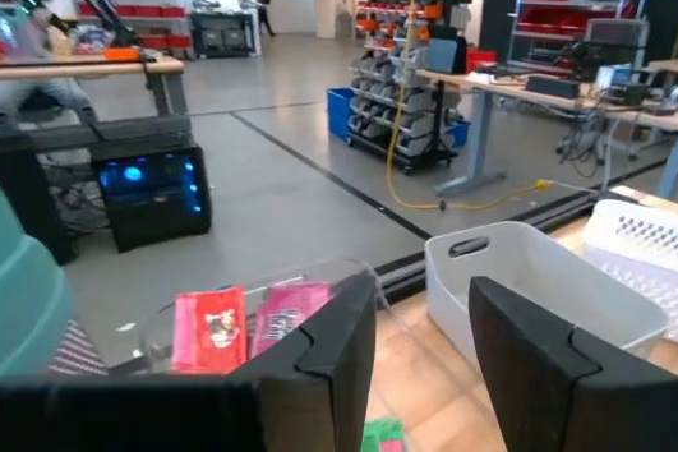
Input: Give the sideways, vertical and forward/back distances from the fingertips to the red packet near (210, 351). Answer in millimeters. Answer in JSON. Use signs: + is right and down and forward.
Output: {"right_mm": -108, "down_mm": 87, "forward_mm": 92}
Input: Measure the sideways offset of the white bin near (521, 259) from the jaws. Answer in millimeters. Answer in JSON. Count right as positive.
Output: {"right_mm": 144}
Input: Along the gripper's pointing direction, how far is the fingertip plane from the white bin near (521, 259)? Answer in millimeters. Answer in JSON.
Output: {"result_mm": 341}
